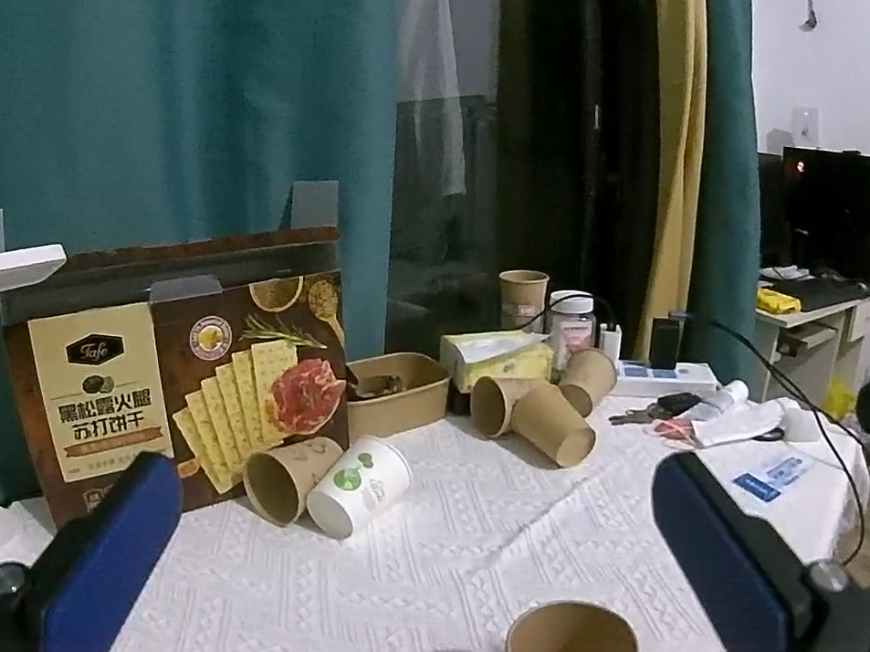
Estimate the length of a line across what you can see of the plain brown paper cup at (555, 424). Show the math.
Real span ≈ 6.0 cm
Edge pixels: (537, 447), (571, 404)
Apparent span = √((571 - 537)² + (447 - 404)²) = 55 px
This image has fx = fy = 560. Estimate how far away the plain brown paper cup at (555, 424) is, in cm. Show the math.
Depth = focal length × real span / apparent span = 560 × 6.0 / 55 = 61.1 cm
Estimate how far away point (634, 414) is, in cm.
68.7
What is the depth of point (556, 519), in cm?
49.2
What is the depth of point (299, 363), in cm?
55.2
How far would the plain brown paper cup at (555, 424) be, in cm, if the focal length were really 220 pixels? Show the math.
Depth = focal length × real span / apparent span = 220 × 6.0 / 55 = 24.0 cm
